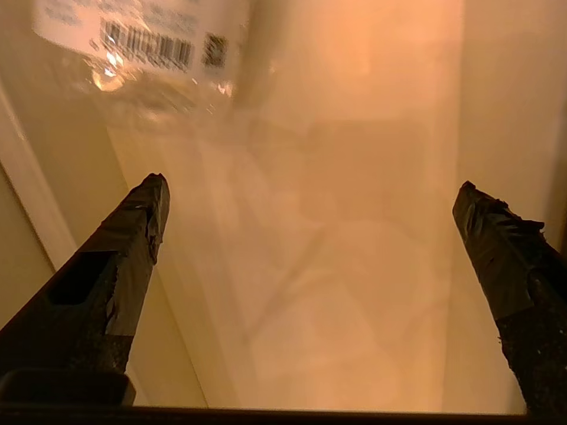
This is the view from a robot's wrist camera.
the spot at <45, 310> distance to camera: 6.9 centimetres.
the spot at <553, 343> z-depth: 7.7 centimetres.
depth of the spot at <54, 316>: 6.9 centimetres.
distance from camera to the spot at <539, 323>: 8.2 centimetres.
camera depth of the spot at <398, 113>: 18.1 centimetres.
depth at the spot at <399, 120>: 18.2 centimetres.
